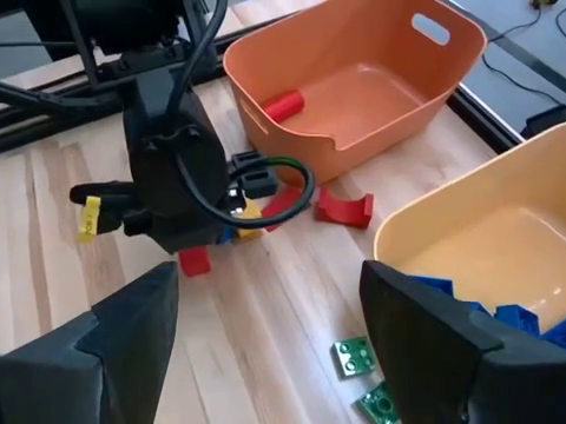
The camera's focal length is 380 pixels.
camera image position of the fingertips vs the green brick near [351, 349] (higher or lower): higher
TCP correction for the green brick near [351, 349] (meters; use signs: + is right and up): (+0.11, -0.20)
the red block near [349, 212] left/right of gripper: right
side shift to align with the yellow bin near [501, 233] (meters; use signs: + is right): +0.29
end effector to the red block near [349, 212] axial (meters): 0.33
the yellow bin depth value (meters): 0.43
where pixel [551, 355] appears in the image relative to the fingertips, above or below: below
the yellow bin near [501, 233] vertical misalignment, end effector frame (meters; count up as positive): -0.11
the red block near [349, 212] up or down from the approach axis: down
